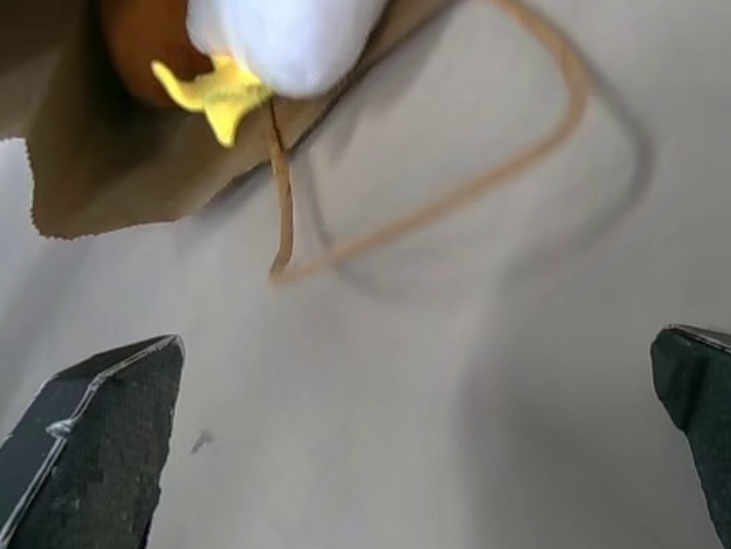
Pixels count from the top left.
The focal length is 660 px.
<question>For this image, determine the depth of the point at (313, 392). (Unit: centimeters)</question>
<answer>Roughly 15.3 cm</answer>
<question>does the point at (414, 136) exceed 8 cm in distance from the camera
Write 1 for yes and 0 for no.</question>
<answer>1</answer>
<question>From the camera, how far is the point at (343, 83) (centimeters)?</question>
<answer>Roughly 19.1 cm</answer>
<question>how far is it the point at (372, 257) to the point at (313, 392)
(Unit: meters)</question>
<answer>Roughly 0.035 m</answer>
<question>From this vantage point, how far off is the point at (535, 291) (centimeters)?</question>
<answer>Roughly 12.5 cm</answer>
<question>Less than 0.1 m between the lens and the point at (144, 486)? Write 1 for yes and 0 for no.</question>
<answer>1</answer>
